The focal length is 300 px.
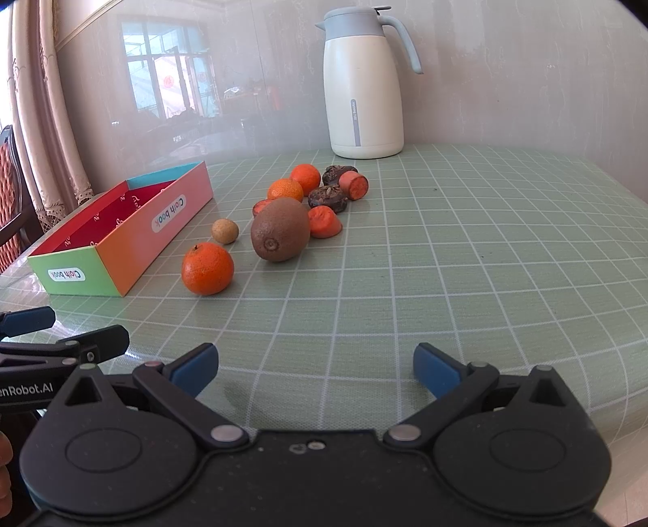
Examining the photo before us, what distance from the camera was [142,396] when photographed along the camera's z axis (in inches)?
2.90

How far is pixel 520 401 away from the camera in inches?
2.34

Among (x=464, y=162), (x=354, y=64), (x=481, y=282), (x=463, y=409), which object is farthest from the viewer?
(x=464, y=162)

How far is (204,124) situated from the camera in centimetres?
58.5

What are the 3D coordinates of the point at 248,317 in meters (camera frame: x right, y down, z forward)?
(-0.047, 0.029, 0.201)

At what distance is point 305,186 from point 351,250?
0.134 metres

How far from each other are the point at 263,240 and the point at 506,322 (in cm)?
18.1

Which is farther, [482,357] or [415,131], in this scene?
[415,131]

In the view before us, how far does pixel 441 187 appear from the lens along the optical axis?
13.30 inches

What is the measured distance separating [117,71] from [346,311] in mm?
824

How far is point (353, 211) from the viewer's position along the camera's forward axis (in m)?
0.312

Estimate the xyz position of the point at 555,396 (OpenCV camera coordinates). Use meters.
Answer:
(0.068, 0.035, 0.061)

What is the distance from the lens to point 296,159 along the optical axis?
51.6 centimetres

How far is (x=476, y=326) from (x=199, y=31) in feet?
2.352

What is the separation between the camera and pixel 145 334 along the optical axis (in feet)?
0.643

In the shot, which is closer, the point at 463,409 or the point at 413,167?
the point at 463,409

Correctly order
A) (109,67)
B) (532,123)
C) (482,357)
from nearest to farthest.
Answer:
(482,357)
(532,123)
(109,67)

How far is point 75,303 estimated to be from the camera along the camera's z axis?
24.2 cm

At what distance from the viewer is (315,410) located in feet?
0.447

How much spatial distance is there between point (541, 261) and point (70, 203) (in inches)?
41.39

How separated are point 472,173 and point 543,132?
0.315 m

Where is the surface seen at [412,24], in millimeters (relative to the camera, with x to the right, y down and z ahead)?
(179, -469, 395)

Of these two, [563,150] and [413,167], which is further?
[563,150]
